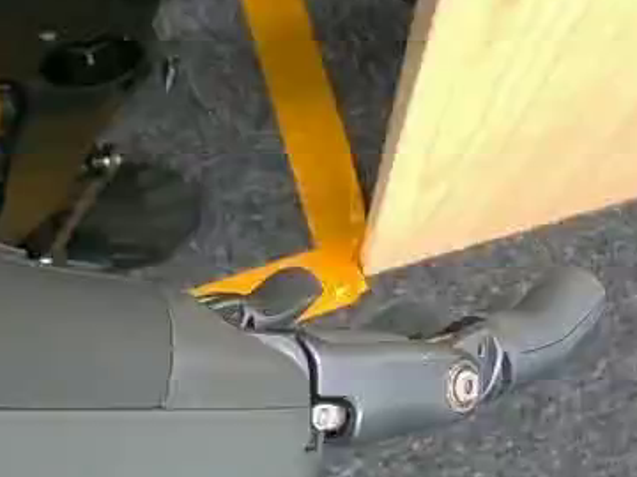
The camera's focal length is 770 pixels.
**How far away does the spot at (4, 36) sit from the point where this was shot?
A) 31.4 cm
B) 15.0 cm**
A

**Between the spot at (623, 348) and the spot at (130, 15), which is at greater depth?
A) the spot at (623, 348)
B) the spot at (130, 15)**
A

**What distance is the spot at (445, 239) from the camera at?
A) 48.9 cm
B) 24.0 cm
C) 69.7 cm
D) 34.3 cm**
C

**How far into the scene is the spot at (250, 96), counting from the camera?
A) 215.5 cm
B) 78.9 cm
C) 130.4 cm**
B

